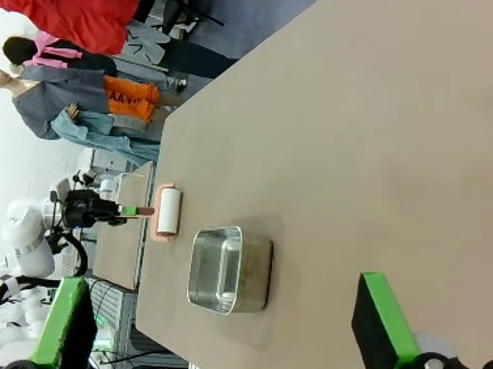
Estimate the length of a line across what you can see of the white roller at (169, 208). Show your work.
Real size ≈ 10.8 cm
Edges: (166, 236), (172, 188)
Size in pixels = √((172 − 166)² + (236 − 188)²) = 48 px
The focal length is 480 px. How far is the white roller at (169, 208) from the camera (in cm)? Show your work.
Depth = focal length × real size / size in pixels = 480 × 10.8 / 48 = 108.0 cm
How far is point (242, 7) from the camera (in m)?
3.325
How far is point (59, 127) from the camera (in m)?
3.242
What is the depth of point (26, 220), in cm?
103.0
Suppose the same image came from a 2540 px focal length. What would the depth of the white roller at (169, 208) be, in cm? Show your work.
Depth = focal length × real size / size in pixels = 2540 × 10.8 / 48 = 571.5 cm
